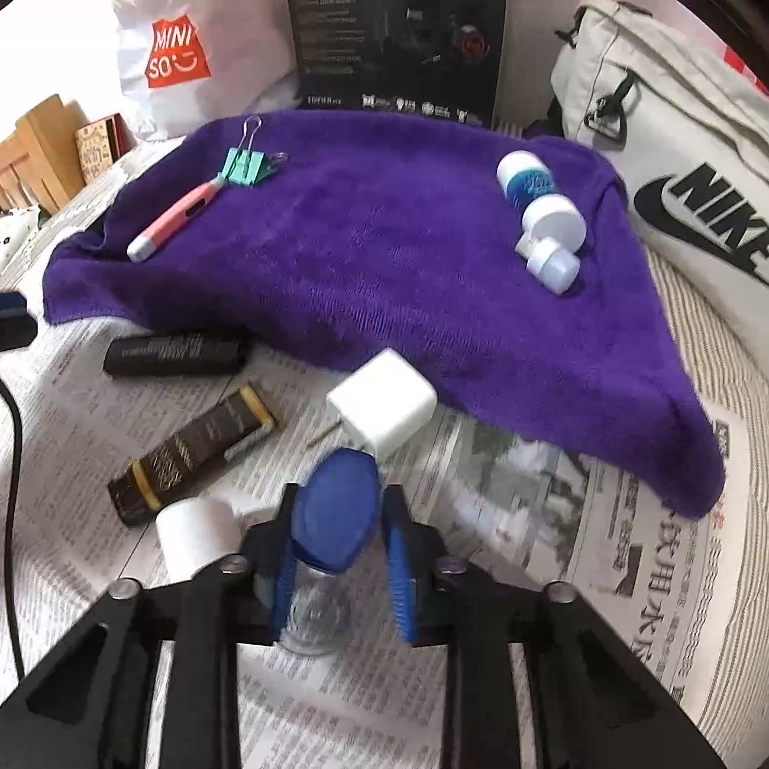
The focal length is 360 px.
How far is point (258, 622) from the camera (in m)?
0.064
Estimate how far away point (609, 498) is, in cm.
11.7
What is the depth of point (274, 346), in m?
0.156
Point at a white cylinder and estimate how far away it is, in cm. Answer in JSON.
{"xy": [194, 533], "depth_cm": 9.8}
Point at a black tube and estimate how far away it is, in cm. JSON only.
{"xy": [174, 354], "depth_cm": 15.2}
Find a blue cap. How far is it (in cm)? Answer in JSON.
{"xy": [336, 515], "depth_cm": 9.4}
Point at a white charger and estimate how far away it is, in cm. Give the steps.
Pixel: (384, 409)
Edge pixels: (357, 370), (411, 438)
Size in the image = sqrt((411 - 357)^2 + (438 - 370)^2) = 87 px
Actual size: about 2.9 cm
Depth = focal length * actual size / size in the image = 360 * 2.9 / 87 = 12.0 cm
